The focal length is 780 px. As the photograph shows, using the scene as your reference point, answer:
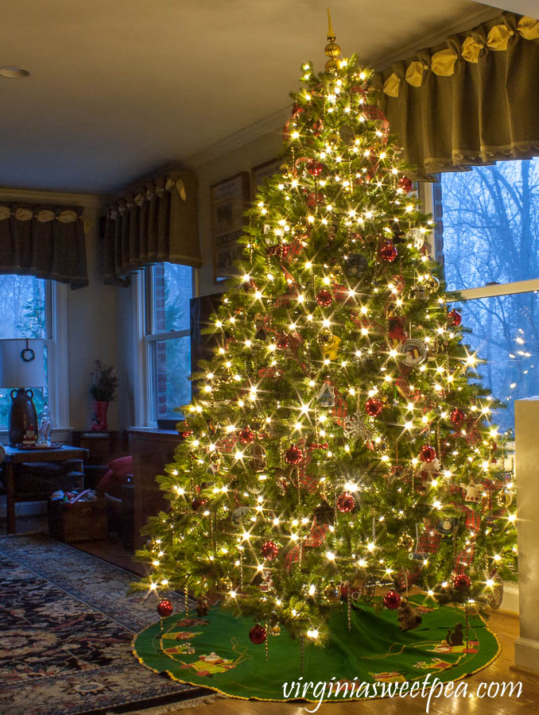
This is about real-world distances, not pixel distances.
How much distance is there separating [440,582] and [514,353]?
1.12m

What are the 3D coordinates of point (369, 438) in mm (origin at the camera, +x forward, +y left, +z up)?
(2717, -348, -282)

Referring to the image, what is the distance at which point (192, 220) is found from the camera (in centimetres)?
551

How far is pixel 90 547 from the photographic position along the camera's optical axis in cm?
495

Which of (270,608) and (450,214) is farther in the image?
(450,214)

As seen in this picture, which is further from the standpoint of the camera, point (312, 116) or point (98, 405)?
point (98, 405)

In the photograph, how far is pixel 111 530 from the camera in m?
5.53

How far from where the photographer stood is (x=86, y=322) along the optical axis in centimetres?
671

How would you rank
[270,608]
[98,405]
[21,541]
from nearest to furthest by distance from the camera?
[270,608], [21,541], [98,405]

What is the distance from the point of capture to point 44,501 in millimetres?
6504

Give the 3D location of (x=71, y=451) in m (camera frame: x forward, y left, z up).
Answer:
(5.64, 1.44, -0.68)

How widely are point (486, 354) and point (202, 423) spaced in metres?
1.36

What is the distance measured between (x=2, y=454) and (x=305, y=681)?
3.43 metres

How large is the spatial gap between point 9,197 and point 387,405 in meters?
4.57

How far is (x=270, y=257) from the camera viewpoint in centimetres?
304

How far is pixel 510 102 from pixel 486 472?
1.50 m

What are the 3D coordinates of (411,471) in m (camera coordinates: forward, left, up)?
(2.76, -0.50, -0.40)

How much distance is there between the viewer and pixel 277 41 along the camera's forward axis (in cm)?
363

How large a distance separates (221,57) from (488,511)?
246 cm

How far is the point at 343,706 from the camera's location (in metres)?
2.36

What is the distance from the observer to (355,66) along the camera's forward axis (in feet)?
10.2

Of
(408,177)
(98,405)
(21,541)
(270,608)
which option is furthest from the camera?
(98,405)
